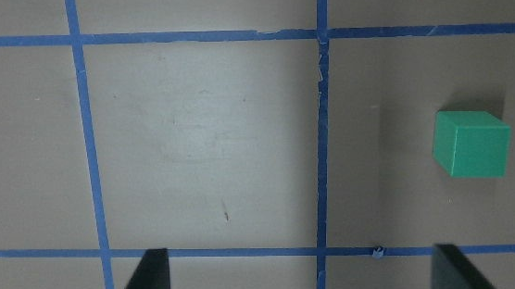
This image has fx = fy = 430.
Operator: Find the true width of the green block. (in cm) No need to be exact.
Robot: About 7 centimeters
Operator: Where along the depth axis is the green block, counting from the camera (cm)? No need to be exact.
Robot: About 38 centimeters
